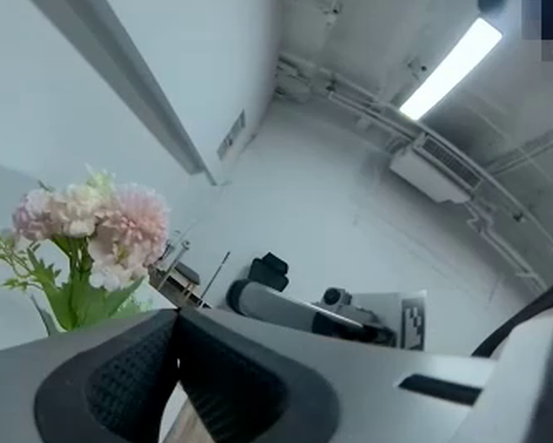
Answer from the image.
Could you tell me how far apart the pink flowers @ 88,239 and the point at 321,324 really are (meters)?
approx. 0.18 m
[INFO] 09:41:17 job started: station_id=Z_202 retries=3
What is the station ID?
The station ID is Z_202.
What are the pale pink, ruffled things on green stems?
Flowers
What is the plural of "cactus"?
Cacti or cactuses
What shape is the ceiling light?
It is a long, narrow rectangle.
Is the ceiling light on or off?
On
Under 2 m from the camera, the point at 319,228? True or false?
false
